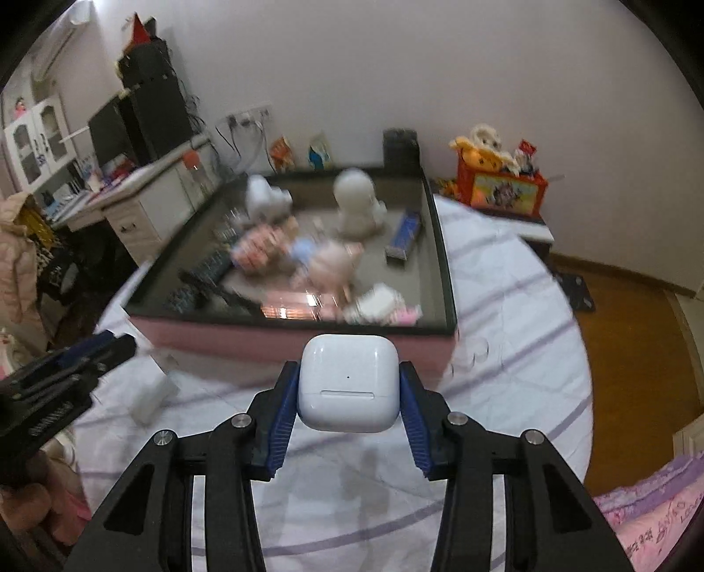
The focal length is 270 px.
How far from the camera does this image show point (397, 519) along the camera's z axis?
0.399ft

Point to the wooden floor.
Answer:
(629, 304)

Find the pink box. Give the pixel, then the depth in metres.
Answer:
(273, 341), 0.176 metres

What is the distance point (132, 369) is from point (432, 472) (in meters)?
0.28

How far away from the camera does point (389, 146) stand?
0.86 meters

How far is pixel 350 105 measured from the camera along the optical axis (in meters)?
0.87

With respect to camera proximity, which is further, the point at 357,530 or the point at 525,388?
the point at 525,388

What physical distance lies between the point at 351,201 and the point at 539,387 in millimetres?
238

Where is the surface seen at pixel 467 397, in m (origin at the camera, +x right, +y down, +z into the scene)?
(0.085, 0.067, 0.169)

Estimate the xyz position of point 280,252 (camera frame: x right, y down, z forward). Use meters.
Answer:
(-0.063, -0.048, 0.253)

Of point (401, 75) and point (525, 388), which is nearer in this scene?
point (525, 388)

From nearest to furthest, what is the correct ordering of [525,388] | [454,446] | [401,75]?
[454,446] < [525,388] < [401,75]

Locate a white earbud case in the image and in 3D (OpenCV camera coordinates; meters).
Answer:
[348,383], at (0.001, 0.032, 0.103)

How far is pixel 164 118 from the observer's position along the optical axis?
0.76 m

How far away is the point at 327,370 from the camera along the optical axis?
0.347 feet

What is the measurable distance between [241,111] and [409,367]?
1284mm

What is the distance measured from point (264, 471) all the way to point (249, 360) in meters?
0.15

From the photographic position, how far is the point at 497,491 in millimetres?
121

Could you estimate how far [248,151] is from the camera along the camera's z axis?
1071mm

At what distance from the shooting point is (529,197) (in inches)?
29.85
